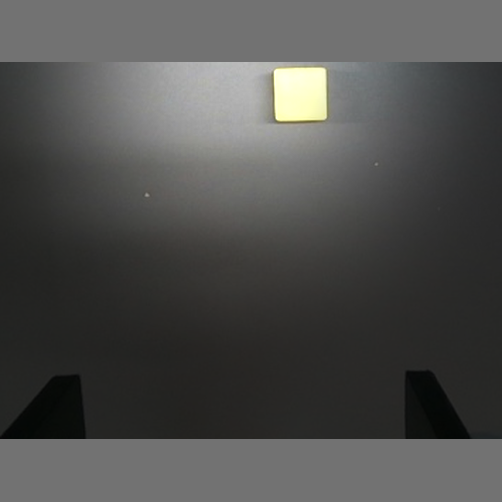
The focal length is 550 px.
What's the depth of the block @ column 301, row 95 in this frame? 522 millimeters
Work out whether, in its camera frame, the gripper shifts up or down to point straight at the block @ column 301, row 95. up
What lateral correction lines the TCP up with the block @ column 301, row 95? 35 millimeters to the right
